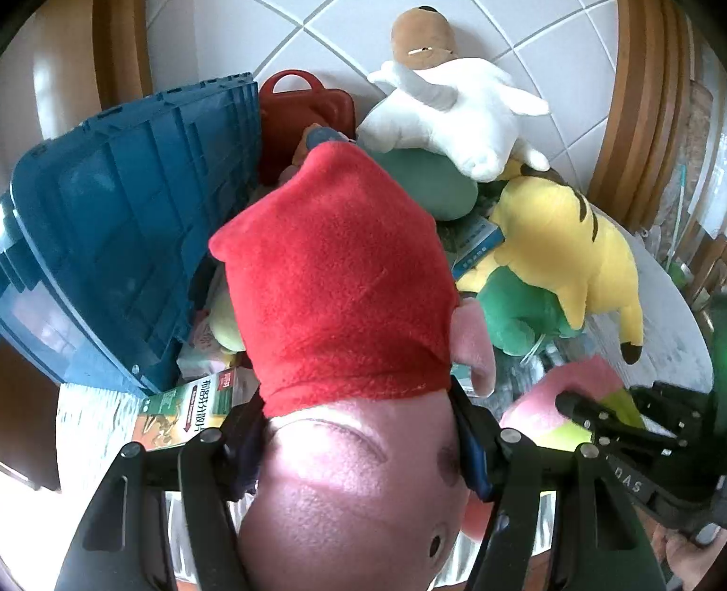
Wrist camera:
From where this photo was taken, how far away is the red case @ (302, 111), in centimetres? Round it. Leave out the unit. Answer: 55
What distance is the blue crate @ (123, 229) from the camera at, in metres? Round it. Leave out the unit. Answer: 0.16
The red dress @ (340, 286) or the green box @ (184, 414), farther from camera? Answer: green box
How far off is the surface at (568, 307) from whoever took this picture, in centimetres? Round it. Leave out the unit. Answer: 27
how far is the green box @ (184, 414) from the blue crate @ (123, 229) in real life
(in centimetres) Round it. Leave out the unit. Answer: 18
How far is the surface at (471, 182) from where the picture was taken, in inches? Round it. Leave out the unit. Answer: 14
